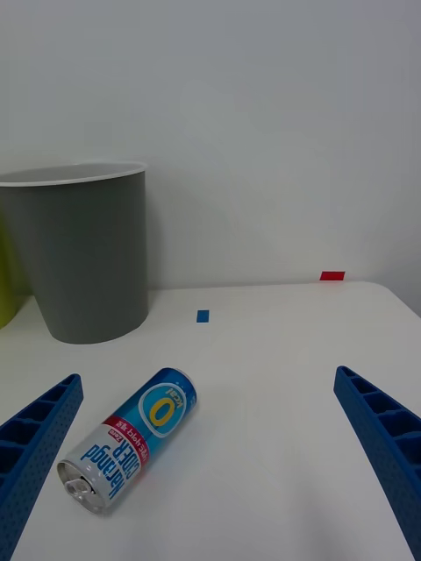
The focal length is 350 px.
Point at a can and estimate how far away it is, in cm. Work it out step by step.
Position in the image: (132, 443)
Edge pixels: (109, 416), (152, 460)
Span in the image = √((152 - 109)² + (460 - 416)²) = 62 px
Actual span ≈ 5.5 cm
Distance = focal length · actual span / span in the image = 350 · 5.5 / 62 = 31.0 cm
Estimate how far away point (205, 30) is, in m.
0.480
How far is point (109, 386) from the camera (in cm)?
41.3
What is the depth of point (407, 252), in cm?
62.9
